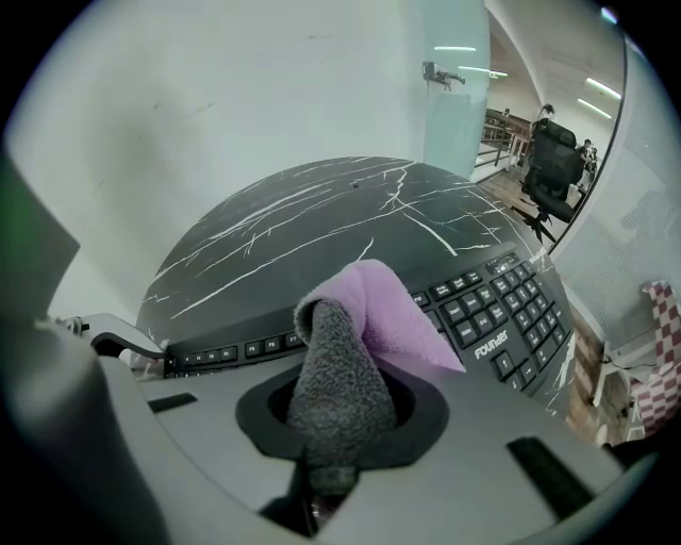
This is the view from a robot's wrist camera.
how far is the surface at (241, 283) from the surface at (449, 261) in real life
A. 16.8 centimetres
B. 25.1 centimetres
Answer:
B. 25.1 centimetres
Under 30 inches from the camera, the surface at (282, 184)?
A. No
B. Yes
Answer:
B. Yes
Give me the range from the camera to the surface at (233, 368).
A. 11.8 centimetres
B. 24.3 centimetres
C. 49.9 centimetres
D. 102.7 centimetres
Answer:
A. 11.8 centimetres
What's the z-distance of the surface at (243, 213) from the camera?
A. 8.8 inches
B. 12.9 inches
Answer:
B. 12.9 inches
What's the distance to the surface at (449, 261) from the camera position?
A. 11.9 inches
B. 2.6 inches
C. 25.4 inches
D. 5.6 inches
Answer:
D. 5.6 inches
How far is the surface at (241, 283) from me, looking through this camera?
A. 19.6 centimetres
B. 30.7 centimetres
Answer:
A. 19.6 centimetres
